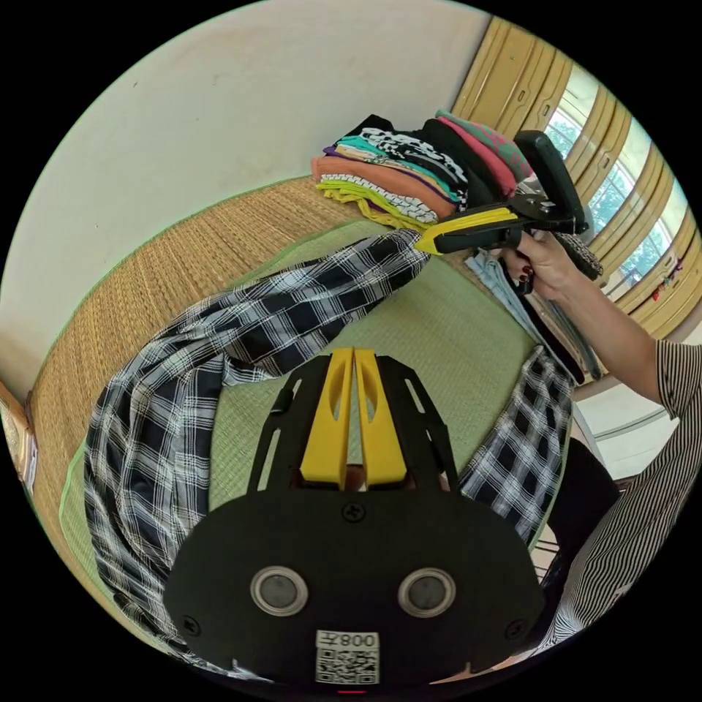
Input: So how far away from us is the spot at (267, 217) in this picture?
[A] 38.3cm
[B] 56.8cm
Output: A
Input: Report the depth value at the spot at (233, 372).
[A] 23.4cm
[B] 35.3cm
[C] 10.3cm
[D] 15.6cm
Output: A
Input: Please report the distance between the lens and the spot at (267, 360).
[A] 25.7cm
[B] 7.5cm
[C] 11.3cm
[D] 17.0cm
Output: A
